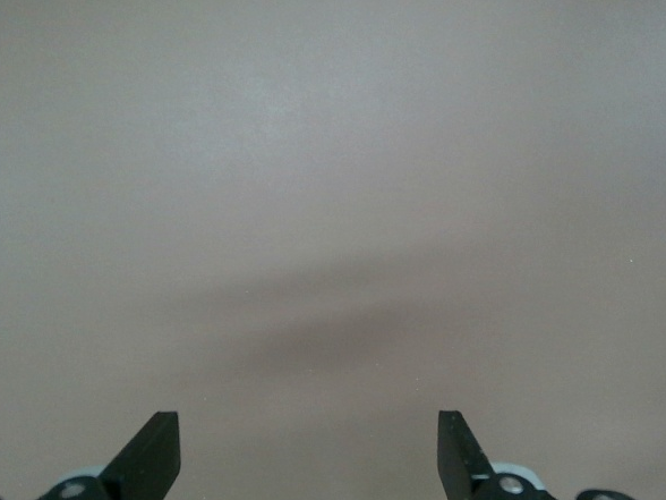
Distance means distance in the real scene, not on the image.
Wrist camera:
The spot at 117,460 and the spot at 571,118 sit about 24.3 inches from each other.
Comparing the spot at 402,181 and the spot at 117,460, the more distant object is the spot at 402,181.
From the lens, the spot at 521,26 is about 21.1 inches away.
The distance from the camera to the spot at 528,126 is 21.9 inches.
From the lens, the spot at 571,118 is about 22.0 inches away.
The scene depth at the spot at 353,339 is 23.2 inches.
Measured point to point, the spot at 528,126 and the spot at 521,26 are 4.7 inches apart.
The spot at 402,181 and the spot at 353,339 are 8.5 inches apart.
